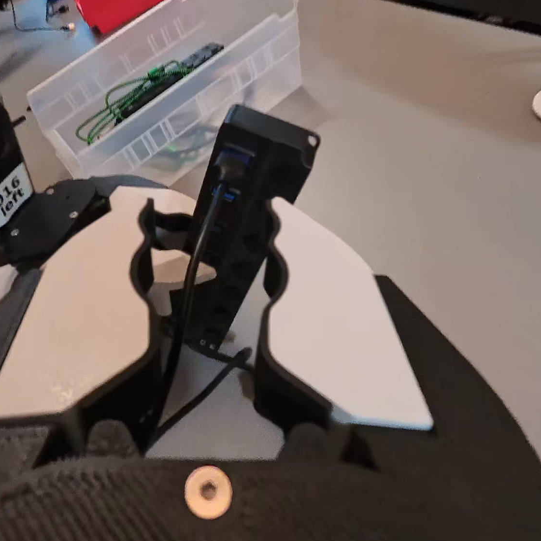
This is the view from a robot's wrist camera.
What's the range from the camera to the spot at pixel (499, 389)?
=> Around 257 millimetres.
Taking depth into account, what's the distance between the spot at pixel (78, 376) and the spot at pixel (403, 76)?
=> I get 461 millimetres.
How far is the spot at pixel (78, 376) from where the picture was taken?
=> Approximately 67 millimetres.
Which is closer: the spot at pixel (359, 82), the spot at pixel (234, 301)?
=> The spot at pixel (234, 301), it seems.
Distance of the spot at pixel (403, 76) from the lens?
=> Depth: 426 millimetres.
